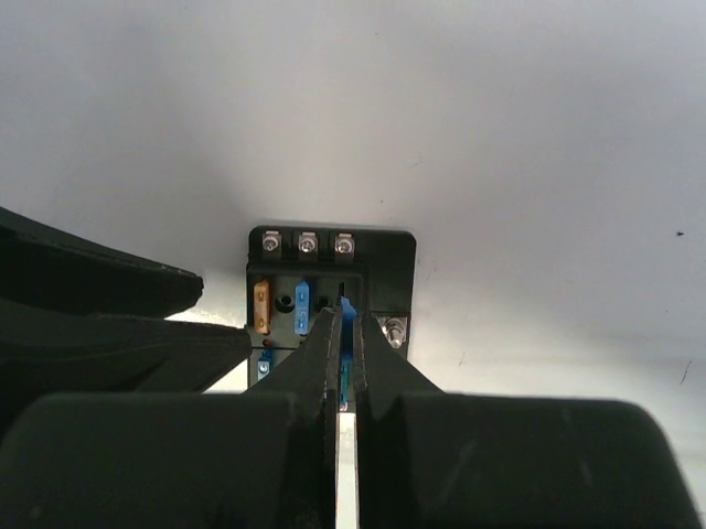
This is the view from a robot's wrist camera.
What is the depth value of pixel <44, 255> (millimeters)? about 129 mm
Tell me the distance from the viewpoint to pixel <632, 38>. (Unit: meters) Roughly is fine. about 0.17 m
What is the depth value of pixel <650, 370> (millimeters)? about 204 mm
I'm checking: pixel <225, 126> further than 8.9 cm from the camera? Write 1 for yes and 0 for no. 1
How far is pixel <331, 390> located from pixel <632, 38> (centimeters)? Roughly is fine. about 18 cm
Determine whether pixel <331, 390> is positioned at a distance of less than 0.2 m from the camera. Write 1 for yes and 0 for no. 1
